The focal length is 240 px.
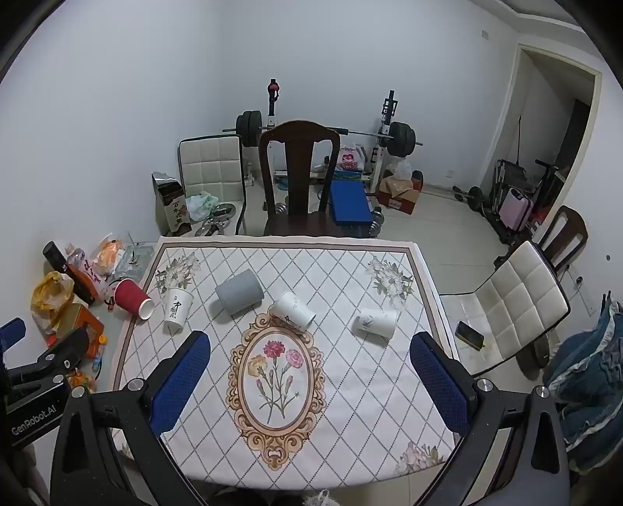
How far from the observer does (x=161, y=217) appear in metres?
1.115

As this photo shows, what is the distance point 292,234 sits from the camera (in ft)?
4.229

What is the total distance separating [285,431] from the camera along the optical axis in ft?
1.322

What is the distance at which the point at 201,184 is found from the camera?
1.330 metres

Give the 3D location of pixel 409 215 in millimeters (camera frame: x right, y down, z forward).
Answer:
(981, -475, 2178)

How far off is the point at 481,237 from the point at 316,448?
2593 millimetres

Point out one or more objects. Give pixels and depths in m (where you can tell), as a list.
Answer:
- red cup (132, 298): 0.504 m
- grey cup (238, 292): 0.542 m
- white chair (514, 308)
- dark wooden chair (298, 175): 1.235 m
- patterned tablecloth (351, 389): 0.472 m

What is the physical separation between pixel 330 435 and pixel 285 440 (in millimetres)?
92

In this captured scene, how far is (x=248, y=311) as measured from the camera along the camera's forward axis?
58.9 cm

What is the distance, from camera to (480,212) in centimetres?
243.0

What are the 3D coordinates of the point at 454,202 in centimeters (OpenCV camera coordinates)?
(179.6, -75.9, 251.0)

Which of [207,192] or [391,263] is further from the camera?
[207,192]

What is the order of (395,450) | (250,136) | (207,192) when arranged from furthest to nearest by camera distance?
(250,136)
(207,192)
(395,450)

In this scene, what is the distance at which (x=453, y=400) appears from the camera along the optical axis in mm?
65

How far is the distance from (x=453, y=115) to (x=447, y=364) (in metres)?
2.791

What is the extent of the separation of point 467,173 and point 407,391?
294.5 centimetres

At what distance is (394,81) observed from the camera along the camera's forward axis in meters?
1.633

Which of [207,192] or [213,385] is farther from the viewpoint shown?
[207,192]
